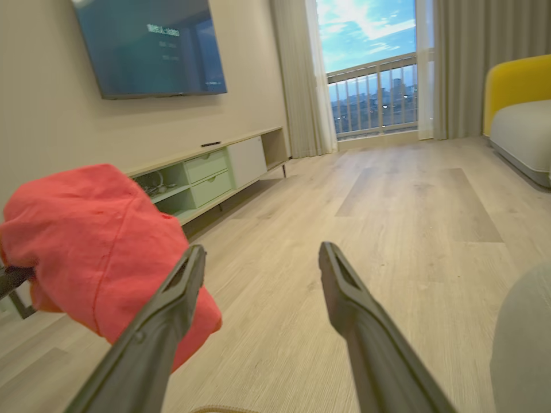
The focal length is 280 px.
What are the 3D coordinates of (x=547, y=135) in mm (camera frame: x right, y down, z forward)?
(1292, -340, 1382)

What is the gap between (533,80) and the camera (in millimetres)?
2170

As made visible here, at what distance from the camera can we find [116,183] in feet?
0.759

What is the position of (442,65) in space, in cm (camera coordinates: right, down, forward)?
(177.5, -150.7, 309.9)

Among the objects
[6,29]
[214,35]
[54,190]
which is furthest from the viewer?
[214,35]

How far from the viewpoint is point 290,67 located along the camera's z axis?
3615 millimetres

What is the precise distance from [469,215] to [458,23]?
2646mm

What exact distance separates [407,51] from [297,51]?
1.289m

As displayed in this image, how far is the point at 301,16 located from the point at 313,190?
2417 millimetres

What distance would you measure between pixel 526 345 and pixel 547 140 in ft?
4.960

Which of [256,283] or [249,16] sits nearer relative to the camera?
[256,283]

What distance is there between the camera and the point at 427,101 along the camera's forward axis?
10.990 ft

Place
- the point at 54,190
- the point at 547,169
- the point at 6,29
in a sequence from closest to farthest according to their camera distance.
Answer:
the point at 54,190
the point at 6,29
the point at 547,169

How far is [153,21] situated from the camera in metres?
1.737

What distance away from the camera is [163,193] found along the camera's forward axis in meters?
1.506

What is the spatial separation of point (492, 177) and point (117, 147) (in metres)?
2.257

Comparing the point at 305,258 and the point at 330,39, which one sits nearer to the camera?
the point at 305,258

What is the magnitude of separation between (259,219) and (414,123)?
271.9cm

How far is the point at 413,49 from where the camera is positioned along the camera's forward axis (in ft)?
10.988

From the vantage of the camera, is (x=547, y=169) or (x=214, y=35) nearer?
(x=547, y=169)

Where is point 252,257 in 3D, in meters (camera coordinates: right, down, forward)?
(-0.108, 0.247, 1.356)

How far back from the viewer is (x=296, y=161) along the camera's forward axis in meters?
3.656

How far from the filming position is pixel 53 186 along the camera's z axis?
0.217 meters
